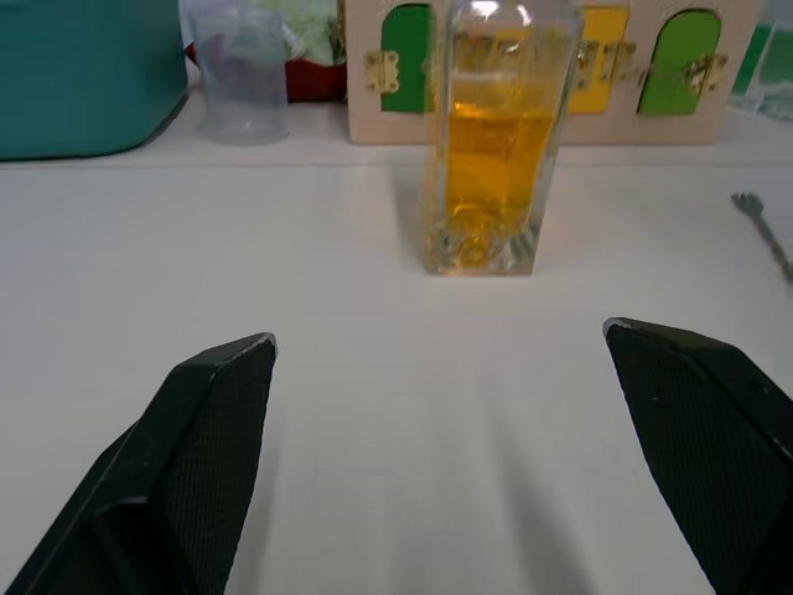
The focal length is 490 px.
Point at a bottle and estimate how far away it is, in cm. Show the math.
Location: (497, 161)
Edges: (432, 125), (558, 146)
Apparent size = sqrt((558 - 432)^2 + (146 - 125)^2) = 128 px
True size: about 5.5 cm
Distance from the camera = focal length * true size / apparent size = 490 * 5.5 / 128 = 21.1 cm
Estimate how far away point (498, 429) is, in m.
0.160
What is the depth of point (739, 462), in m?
0.064
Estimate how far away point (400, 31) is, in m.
0.342
